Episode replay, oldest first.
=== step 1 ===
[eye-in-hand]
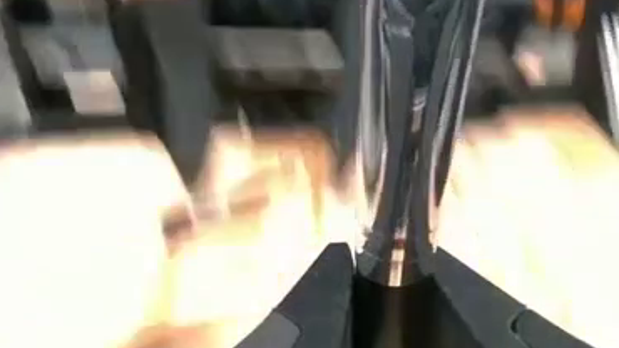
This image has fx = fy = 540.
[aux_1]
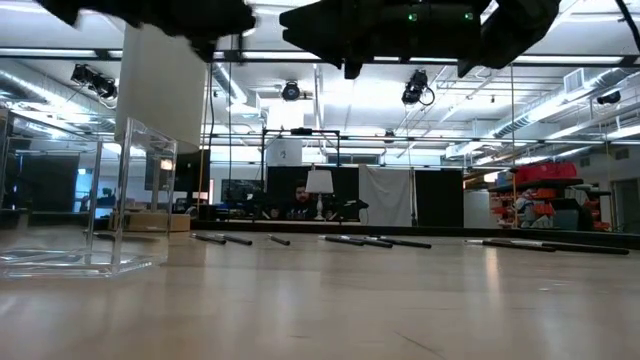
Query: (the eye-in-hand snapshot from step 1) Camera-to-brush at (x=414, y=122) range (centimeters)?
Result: 7.2
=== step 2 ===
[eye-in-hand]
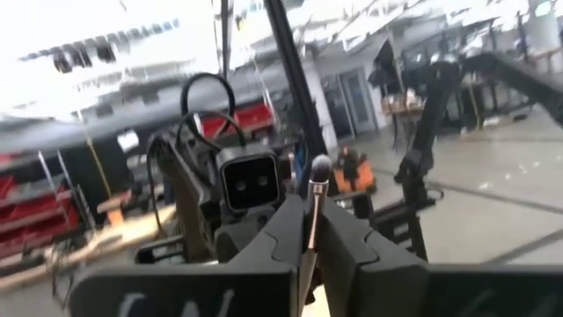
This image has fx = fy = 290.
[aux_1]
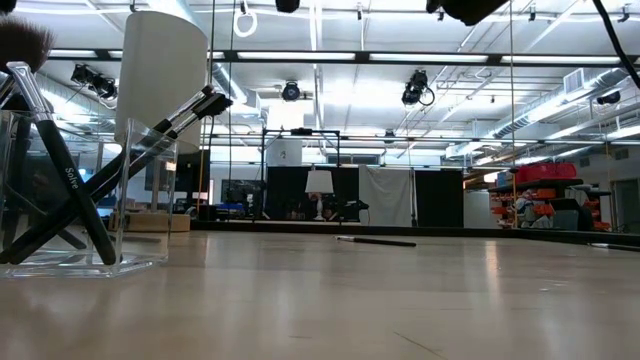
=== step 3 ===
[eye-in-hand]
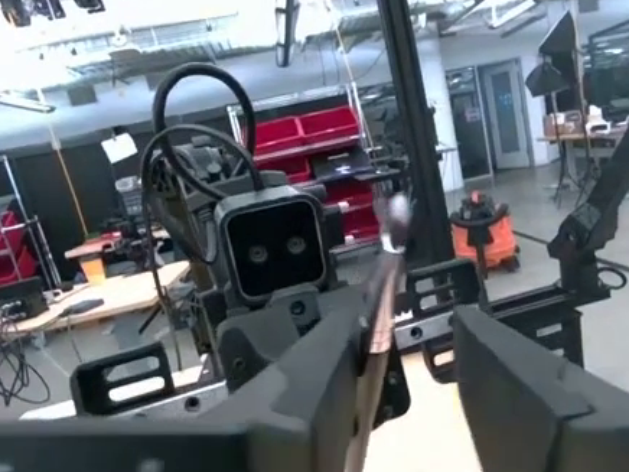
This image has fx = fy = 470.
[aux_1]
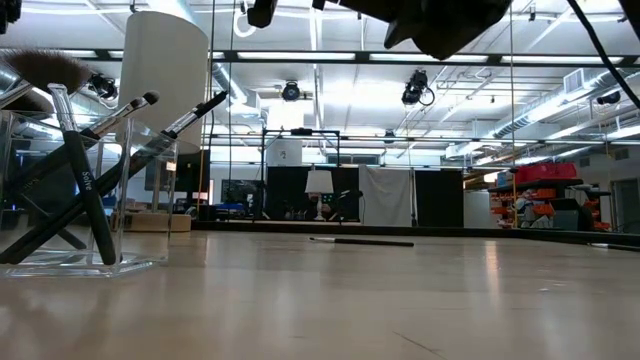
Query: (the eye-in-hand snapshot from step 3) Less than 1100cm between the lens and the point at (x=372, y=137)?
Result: Yes
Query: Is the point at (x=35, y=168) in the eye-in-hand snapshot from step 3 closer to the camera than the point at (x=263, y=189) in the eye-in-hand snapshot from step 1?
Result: No
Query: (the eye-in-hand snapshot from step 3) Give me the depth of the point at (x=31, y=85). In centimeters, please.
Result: 479.9
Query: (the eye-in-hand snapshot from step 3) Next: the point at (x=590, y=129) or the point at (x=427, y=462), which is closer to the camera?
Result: point at (x=427, y=462)
